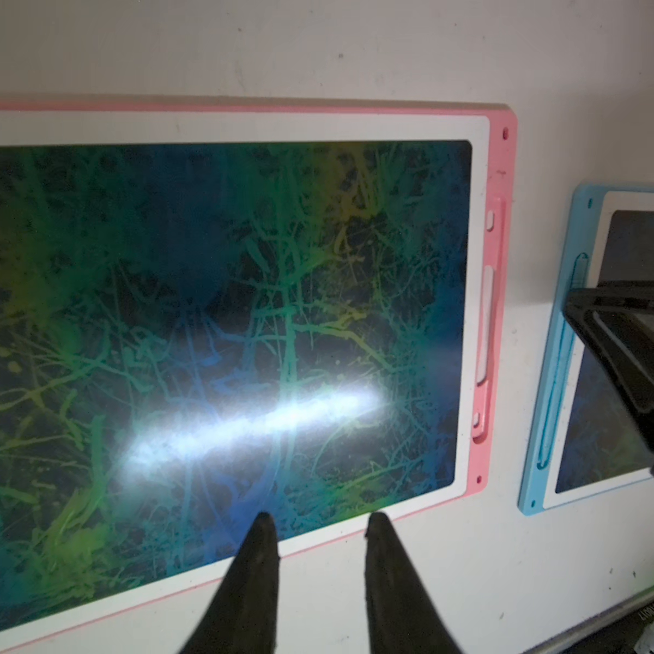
How far would the fingers have to move in a straight line to touch the pink-framed tablet at x=152, y=321?

Approximately 0.093m

